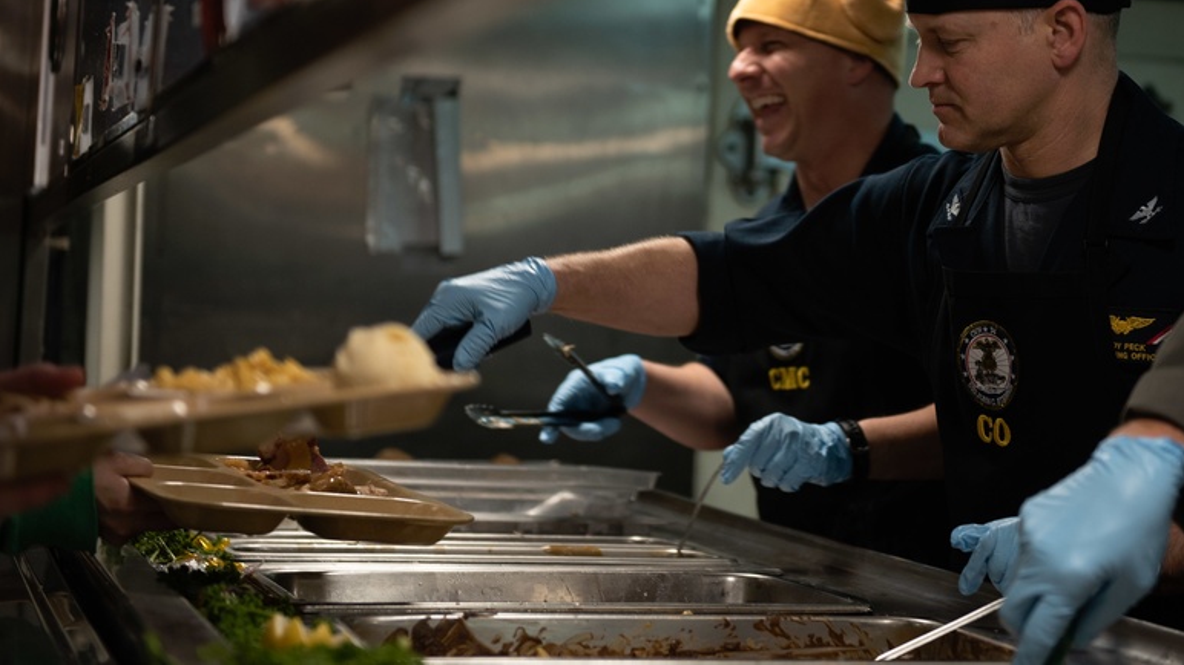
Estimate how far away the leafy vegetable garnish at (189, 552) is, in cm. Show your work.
Edges: (135, 549), (233, 554)
True size ≈ 12.6 cm
Apparent size = √((233 − 135)² + (554 − 549)²) = 98 px
Focal length ≈ 1560 px
Depth = focal length × true size / apparent size = 1560 × 12.6 / 98 = 200.6 cm
